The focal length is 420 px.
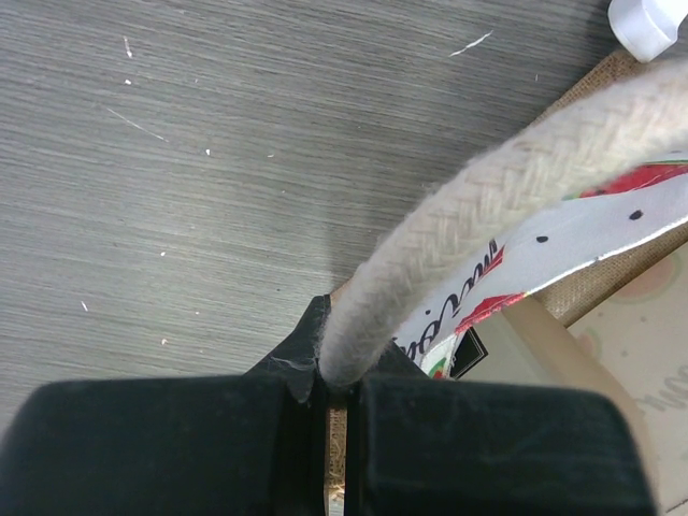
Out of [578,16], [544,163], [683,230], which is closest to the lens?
[544,163]

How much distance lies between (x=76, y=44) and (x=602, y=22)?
0.283 meters

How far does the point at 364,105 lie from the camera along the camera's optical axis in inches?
9.33

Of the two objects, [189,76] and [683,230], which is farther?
[683,230]

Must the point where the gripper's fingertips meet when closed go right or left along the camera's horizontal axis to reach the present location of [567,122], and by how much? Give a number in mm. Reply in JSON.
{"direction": "right", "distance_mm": 29}

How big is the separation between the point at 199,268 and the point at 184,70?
11.7 cm

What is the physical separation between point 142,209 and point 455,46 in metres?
0.205

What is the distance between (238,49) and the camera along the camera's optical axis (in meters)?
0.226

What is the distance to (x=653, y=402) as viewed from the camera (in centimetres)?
20.4

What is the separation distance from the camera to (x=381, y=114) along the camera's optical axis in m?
0.239

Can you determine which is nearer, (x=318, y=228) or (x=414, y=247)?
(x=414, y=247)

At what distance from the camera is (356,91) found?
234mm

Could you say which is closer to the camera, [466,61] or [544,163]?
[544,163]

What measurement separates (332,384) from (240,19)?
0.698ft

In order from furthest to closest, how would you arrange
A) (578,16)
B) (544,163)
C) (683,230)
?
(683,230) > (578,16) > (544,163)

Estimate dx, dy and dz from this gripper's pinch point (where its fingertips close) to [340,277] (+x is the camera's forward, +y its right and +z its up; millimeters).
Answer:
(125, 0, 5)

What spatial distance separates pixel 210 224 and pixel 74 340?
13.3cm

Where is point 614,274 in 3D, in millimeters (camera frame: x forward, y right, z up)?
(269, 175, -10)

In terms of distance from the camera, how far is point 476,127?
24.1cm

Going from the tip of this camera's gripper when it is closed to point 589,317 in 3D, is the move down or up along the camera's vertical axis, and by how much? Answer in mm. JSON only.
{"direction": "down", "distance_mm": 21}

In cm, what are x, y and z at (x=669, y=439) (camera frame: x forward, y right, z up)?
(18.5, 14.5, -8.0)

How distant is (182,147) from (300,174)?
7.0 cm

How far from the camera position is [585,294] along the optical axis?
27.4 centimetres

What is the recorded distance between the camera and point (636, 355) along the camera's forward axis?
0.229 metres

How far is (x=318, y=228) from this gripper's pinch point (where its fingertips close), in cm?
11.9

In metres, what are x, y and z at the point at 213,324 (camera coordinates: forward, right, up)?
(0.286, -0.089, -0.044)

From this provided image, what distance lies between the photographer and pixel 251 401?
1.32 inches
